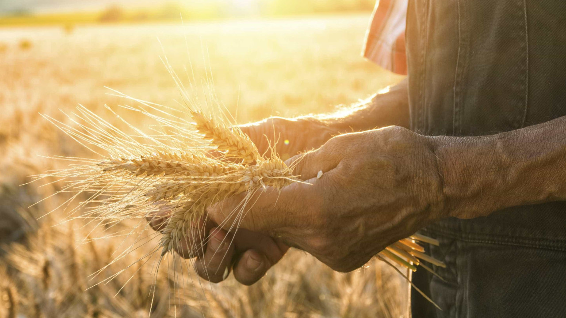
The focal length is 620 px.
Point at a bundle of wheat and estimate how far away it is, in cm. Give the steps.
Position in the image: (177, 174)
Edges: (58, 157), (437, 242)
Size in pixels = √((437 - 58)² + (242 - 157)²) = 388 px
Real size ≈ 29.0 cm
Depth = focal length × real size / size in pixels = 620 × 29.0 / 388 = 46.3 cm
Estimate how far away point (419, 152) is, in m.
0.42
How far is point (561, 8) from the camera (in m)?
0.43
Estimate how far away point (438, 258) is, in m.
0.51
